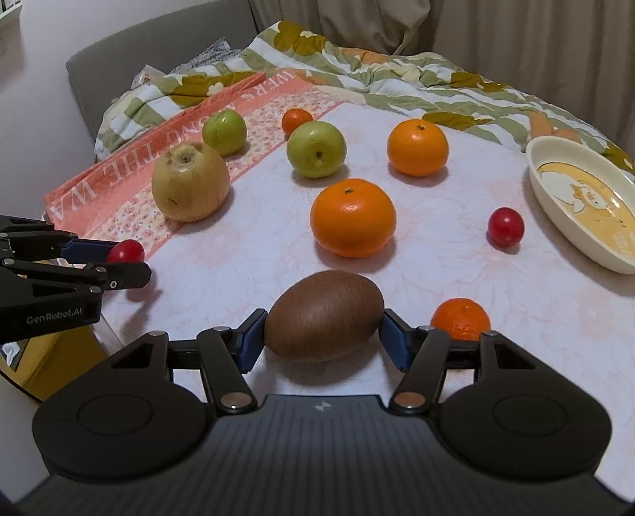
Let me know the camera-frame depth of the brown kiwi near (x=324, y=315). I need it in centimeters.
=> 12.1 centimeters
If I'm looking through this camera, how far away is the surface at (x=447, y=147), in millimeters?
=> 241 millimeters
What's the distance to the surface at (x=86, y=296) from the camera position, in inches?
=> 4.3 inches
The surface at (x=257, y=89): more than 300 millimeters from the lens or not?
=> yes
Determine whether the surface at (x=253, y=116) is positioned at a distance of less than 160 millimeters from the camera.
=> no
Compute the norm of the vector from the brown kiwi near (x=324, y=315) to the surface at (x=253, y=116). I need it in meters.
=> 0.351 meters
